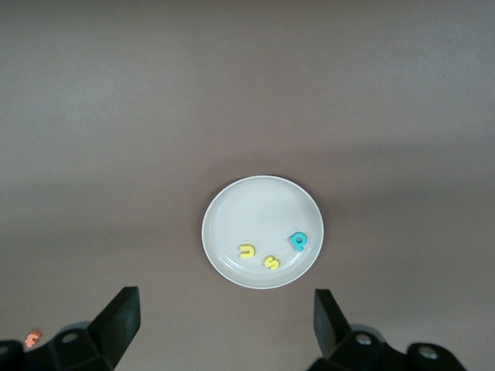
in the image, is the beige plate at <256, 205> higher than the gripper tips Yes.
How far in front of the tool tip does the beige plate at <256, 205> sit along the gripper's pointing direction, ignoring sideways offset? 33.2 centimeters forward.
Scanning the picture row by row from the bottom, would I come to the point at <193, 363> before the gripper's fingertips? Yes.
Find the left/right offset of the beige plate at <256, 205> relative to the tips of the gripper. For the beige plate at <256, 205>: 2.5 centimeters to the right.
